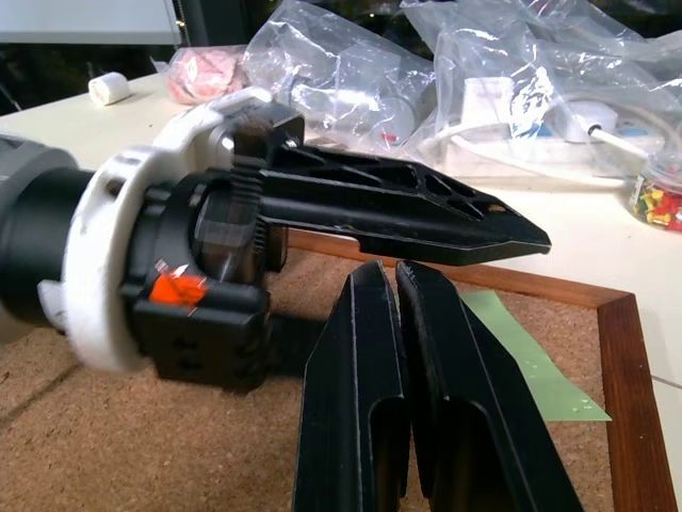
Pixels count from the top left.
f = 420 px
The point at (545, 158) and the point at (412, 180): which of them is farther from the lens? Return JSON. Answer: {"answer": "point at (545, 158)"}
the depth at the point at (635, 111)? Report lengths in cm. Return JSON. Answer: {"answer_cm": 34.0}
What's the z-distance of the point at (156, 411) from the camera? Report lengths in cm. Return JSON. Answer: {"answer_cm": 18.0}
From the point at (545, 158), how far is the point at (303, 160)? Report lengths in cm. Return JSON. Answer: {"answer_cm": 30.8}
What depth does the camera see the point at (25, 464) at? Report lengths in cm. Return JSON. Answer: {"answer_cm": 16.2}
